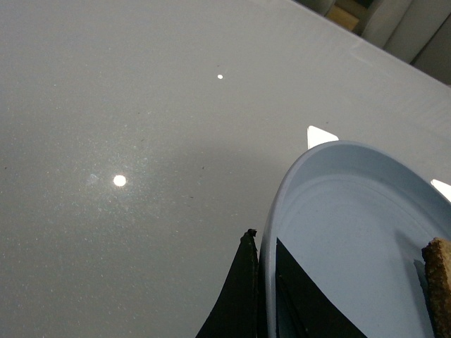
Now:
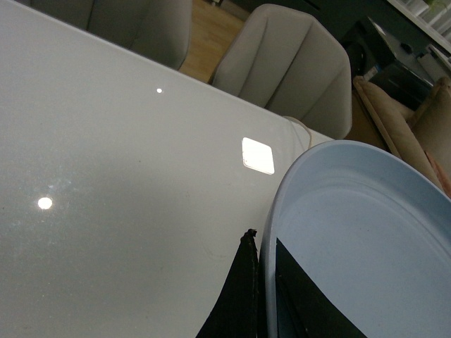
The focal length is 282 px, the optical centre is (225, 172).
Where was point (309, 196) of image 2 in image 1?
moved
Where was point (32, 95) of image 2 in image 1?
[201, 31]
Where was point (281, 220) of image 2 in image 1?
moved
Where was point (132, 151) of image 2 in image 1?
[316, 108]
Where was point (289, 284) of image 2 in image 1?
on the gripper
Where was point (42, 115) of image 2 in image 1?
[216, 54]
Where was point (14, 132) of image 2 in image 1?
[194, 71]
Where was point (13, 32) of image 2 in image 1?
out of view
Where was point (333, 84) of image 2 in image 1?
out of view
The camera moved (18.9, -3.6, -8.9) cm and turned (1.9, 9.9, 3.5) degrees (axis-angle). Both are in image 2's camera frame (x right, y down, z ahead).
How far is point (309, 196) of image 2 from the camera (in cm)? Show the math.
Match in image 1: it moved, so can't triangulate
Depth ≈ 14.6 cm
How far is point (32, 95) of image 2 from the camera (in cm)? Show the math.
Match in image 1: (201, 31)
Lens distortion: small
Corrected for the turn = (201, 31) rotated by (-1.9, -9.9, -3.5) degrees = (143, 41)
Parallax in x = 143 - 32 = 111 px
Pixels from centre = 143 - 225 = -82 px
Depth = (focal length * move right - pixels from centre * move ahead) / parallax = (282 * 18.9 - (-82) * (-8.9)) / 111 = (5329.8 - 729.8) / 111 = 4600 / 111 = 41.4 cm
